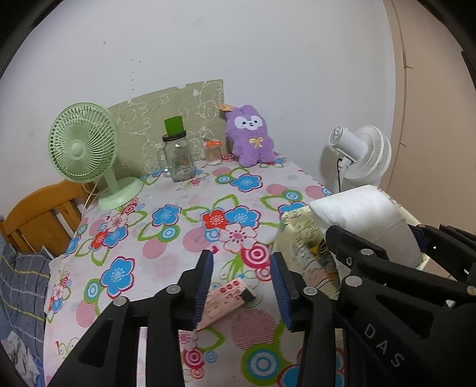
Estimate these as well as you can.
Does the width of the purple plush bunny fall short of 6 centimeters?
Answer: No
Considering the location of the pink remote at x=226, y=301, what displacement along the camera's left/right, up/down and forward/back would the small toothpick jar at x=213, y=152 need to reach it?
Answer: Right by 6.9 centimeters / down by 30.5 centimeters / back by 34.5 centimeters
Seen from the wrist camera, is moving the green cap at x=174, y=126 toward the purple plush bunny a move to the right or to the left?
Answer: Right
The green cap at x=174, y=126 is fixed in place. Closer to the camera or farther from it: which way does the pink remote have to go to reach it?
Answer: Farther
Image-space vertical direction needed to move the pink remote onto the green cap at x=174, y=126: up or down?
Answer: Up
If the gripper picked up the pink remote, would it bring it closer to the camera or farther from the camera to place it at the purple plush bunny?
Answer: Farther
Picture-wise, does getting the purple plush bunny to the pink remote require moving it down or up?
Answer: Down
